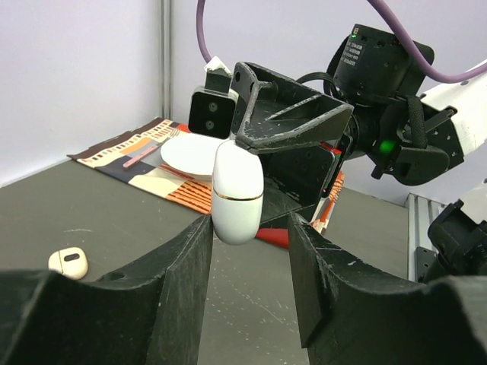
From the wrist camera view, how far is the earbud at column 237, row 194 from the fingertips?
Options: 5 centimeters | 3 centimeters
-> 3 centimeters
